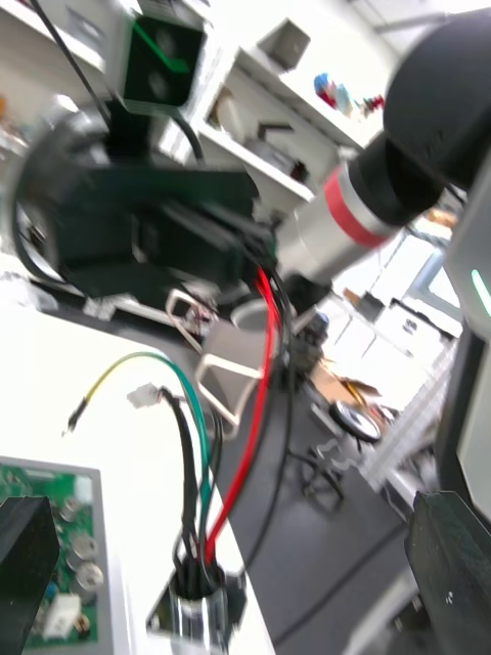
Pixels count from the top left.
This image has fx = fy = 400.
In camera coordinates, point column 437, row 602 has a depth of 0.085 metres.
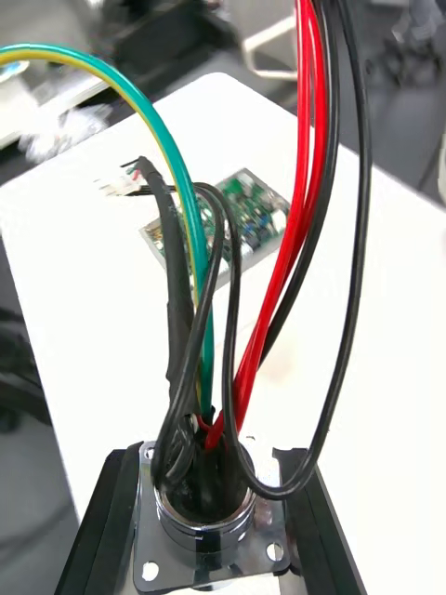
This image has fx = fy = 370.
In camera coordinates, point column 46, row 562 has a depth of 1.114 metres.
